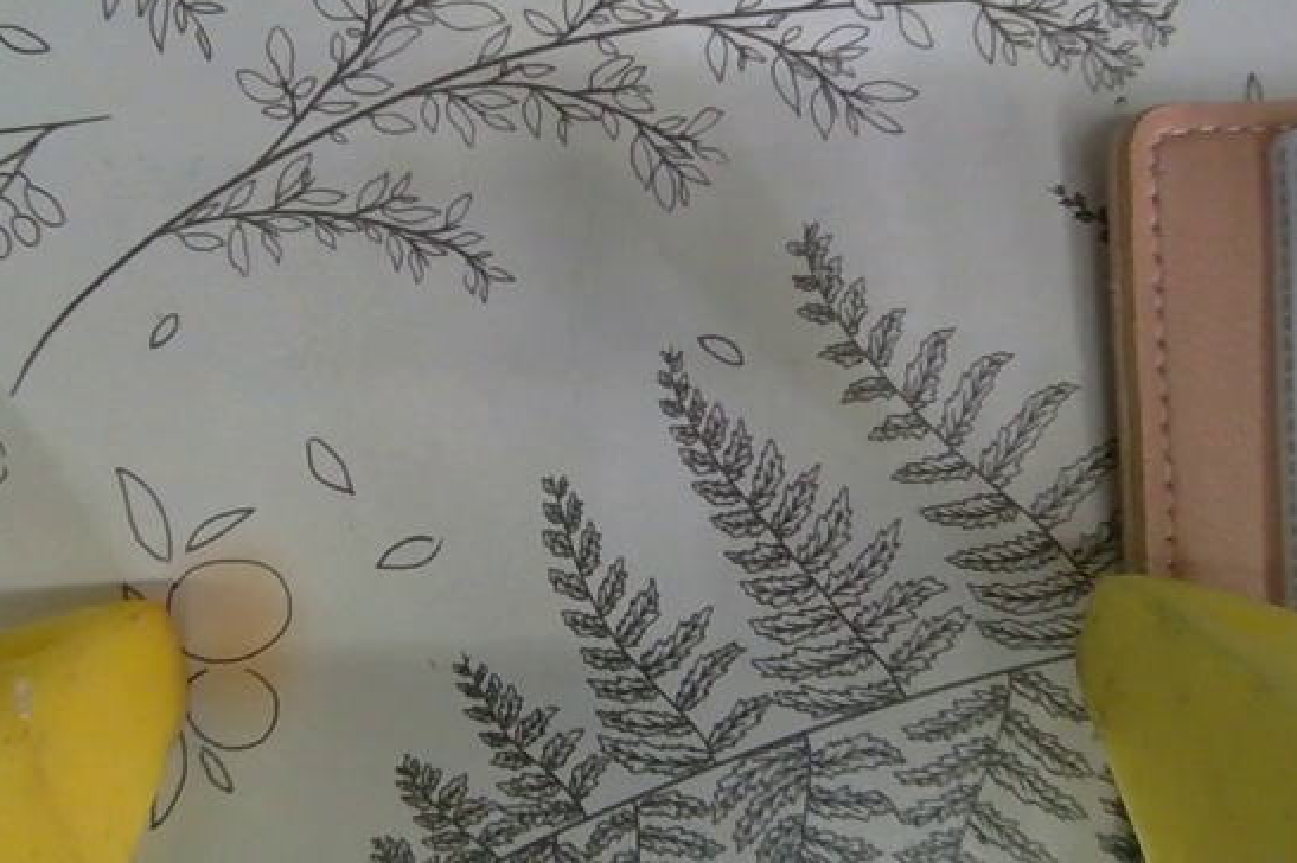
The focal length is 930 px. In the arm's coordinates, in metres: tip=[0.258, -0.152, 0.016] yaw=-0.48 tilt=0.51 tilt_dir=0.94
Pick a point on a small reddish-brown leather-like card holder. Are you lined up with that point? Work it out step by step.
Small reddish-brown leather-like card holder: pixel (1189, 209)
Where the gripper would land: (625, 623)
Gap right in the picture ≈ 0.059 m
Gap up in the picture ≈ 0.043 m
Picture right, in the arm's axes = (cos(yaw), sin(yaw)) = (cos(-0.48), sin(-0.48)) = (0.887, -0.462)
Picture up, in the arm's axes = (-sin(yaw), cos(yaw)) = (0.462, 0.887)
Move = gap right × picture right + gap up × picture up = 0.059 × (0.887, -0.462) + 0.043 × (0.462, 0.887) = (0.072, 0.011) m
Goal = tip + move = (0.258, -0.152) + (0.072, 0.011) = (0.330, -0.141) m
Length of the move = √(0.072² + 0.011²) = 0.073 m
Lined up (within 0.02 m)? 0.073 ≥ 0.02, so no
